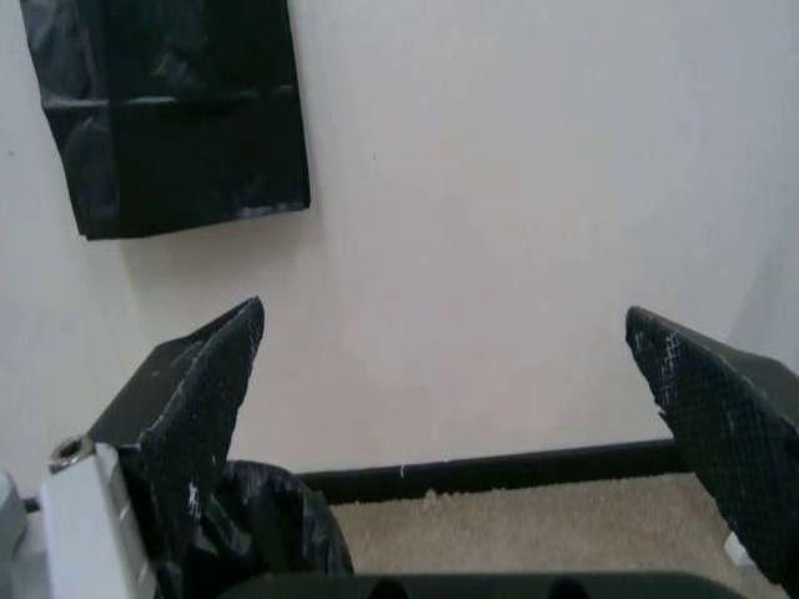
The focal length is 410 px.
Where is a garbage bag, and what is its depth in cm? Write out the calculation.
Location: (170, 99)
Edge pixels: (49, 122), (297, 91)
Span in pixels = √((297 - 49)² + (122 - 91)²) = 250 px
True span ≈ 29.9 cm
Distance = focal length · true span / span in pixels = 410 · 29.9 / 250 = 49.0 cm
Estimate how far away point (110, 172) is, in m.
0.50
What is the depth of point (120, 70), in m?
0.47
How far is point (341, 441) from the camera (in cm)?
69.5
